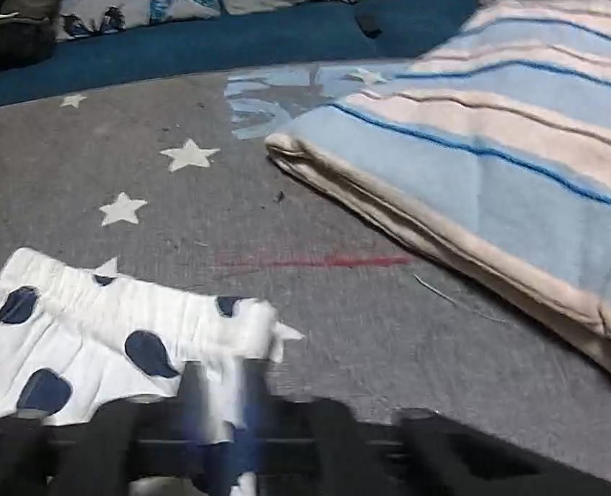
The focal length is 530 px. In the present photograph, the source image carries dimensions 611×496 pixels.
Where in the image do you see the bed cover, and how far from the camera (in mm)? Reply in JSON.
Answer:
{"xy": [77, 180], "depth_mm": 269}

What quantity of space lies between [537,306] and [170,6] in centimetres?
147.6

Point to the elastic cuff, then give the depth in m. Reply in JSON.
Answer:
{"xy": [91, 331], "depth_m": 0.180}

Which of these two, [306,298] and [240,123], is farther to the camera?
[240,123]

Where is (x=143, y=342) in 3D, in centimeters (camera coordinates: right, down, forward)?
(-5.5, 3.3, 17.6)

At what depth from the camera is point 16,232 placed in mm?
240

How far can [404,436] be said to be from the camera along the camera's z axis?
0.085 m

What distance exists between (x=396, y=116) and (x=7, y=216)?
0.206 metres

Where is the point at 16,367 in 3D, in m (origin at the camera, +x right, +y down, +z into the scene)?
(-0.103, 0.044, 0.167)

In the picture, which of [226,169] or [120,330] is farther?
[226,169]

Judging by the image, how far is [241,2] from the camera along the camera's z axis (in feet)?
4.701

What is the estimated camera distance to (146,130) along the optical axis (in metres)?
0.304

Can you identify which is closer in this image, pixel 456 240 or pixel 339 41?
pixel 456 240

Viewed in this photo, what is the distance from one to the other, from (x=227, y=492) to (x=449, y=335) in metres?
0.103

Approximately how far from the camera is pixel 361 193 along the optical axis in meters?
0.234

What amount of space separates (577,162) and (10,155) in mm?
312

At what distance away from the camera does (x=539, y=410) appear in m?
0.165

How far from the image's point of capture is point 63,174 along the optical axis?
10.81 inches

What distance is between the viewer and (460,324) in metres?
0.193
